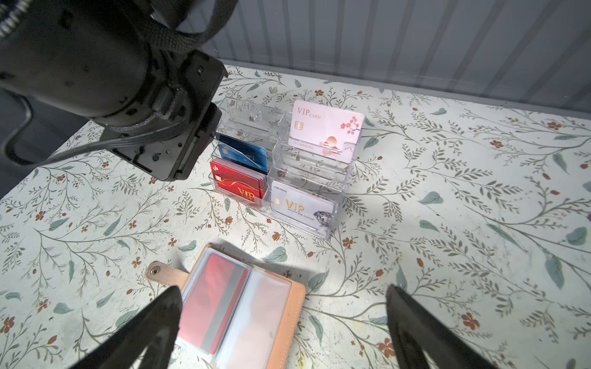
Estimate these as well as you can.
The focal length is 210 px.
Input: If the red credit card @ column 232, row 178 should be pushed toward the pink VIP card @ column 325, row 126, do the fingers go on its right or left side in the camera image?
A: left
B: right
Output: A
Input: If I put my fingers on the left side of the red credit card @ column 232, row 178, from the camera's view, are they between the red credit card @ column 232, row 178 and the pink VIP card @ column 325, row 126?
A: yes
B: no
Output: B
